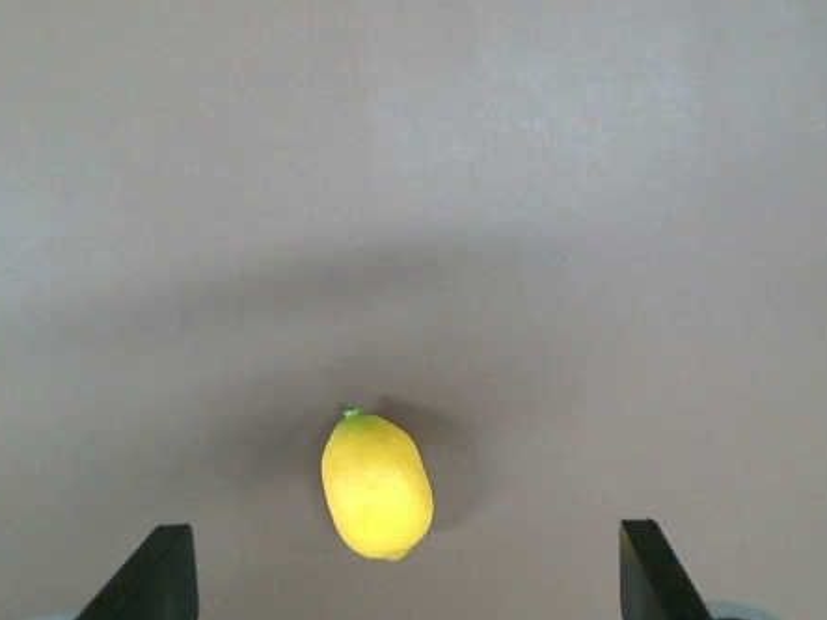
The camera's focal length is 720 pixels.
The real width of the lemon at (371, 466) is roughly 6.0 centimeters.
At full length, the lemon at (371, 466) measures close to 9.1 centimeters.
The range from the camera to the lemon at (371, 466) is 41.4 centimeters.
